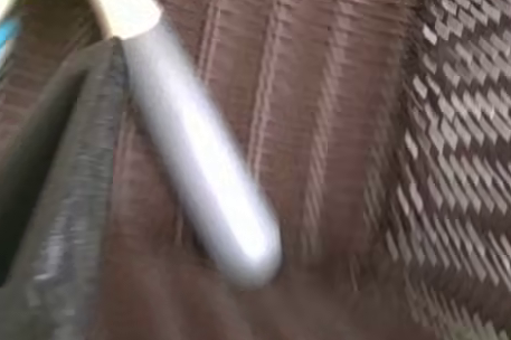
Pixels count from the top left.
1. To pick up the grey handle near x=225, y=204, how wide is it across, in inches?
0.9
